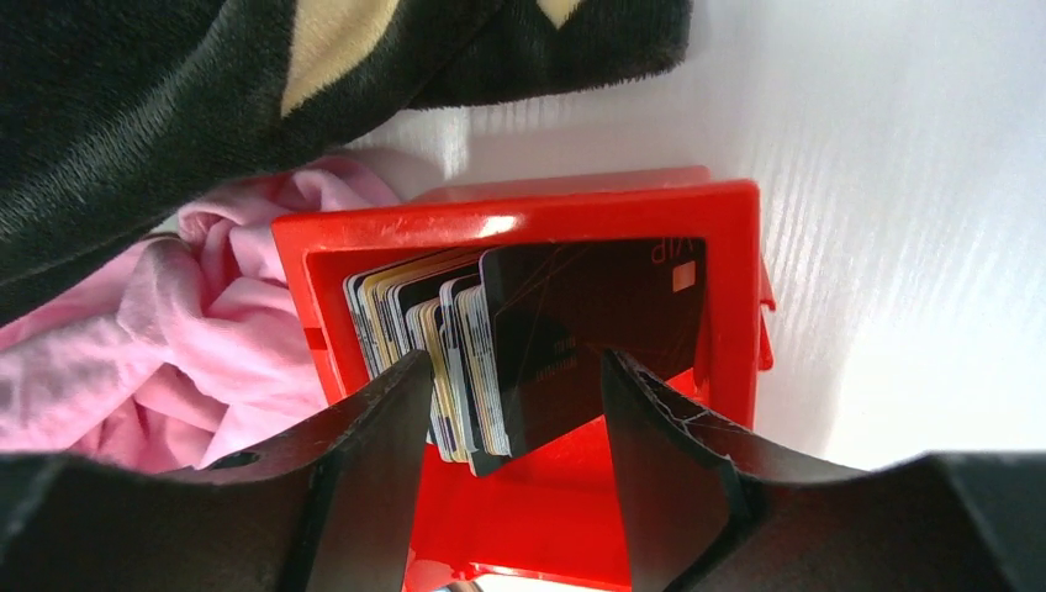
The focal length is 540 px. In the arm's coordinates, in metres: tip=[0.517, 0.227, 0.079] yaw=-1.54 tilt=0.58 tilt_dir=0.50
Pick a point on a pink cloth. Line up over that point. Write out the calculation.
Pink cloth: at (209, 338)
Going straight down, the gripper lands at: (514, 357)
Offset right in the image ≈ -0.106 m
Offset up in the image ≈ -0.008 m (measured in the arm's xy plane; from this camera angle, the point appears above the landing spot)
Image right, in the arm's axes = (cos(yaw), sin(yaw)) = (cos(-1.54), sin(-1.54)) = (0.031, -1.000)
Image up, in the arm's axes = (-sin(yaw), cos(yaw)) = (1.000, 0.031)
Move = offset right × image right + offset up × image up = -0.106 × (0.031, -1.000) + (-0.008) × (1.000, 0.031) = (-0.011, 0.106) m
New position = tip + move = (0.517, 0.227) + (-0.011, 0.106) = (0.506, 0.333) m
Distance to move = √((-0.011)² + 0.106²) = 0.107 m
Already lined up (within 0.02 m)? 0.107 ≥ 0.02, so no
